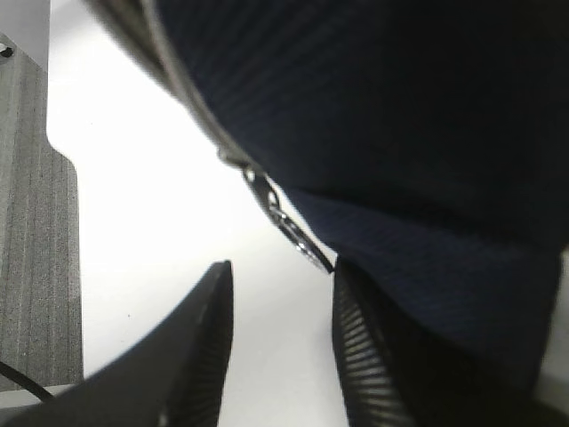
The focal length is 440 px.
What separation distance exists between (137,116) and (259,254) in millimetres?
150

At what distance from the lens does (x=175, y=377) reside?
67 millimetres

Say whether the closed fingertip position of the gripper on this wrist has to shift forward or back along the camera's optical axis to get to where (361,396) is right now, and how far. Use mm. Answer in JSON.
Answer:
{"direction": "back", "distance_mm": 34}

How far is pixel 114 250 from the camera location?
9.28 inches

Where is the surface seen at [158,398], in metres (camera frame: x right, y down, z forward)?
(-0.018, 0.028, 0.061)

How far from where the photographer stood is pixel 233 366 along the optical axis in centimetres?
17.8

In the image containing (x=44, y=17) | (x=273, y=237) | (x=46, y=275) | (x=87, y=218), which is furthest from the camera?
(x=46, y=275)

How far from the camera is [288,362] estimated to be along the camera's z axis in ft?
0.560

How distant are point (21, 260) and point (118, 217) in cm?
138.2

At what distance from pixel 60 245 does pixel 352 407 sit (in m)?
1.474

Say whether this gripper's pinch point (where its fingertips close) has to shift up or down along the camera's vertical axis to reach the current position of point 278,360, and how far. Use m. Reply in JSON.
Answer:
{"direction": "down", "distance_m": 0.039}

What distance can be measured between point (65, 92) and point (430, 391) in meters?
0.357

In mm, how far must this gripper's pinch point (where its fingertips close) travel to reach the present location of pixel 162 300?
107

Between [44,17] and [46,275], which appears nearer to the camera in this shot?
[44,17]

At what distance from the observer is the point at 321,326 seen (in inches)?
6.81

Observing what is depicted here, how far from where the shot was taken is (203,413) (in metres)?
0.079

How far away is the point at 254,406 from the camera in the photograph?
0.548 feet

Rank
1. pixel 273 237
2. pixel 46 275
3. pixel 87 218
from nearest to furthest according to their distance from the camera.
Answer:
pixel 273 237, pixel 87 218, pixel 46 275

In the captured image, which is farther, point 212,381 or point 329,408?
point 329,408

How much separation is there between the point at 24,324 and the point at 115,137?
3.974 feet

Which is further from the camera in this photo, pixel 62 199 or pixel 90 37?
pixel 62 199

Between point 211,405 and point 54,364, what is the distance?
4.134ft

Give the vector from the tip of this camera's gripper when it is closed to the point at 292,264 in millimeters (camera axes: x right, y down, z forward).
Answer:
(4, 4, 71)

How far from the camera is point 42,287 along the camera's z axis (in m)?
1.301

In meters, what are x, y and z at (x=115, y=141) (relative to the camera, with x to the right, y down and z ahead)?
(-0.112, -0.036, 0.286)

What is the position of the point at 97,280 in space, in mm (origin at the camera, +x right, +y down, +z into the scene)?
(-99, 43, 229)

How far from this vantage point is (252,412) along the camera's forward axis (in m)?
0.166
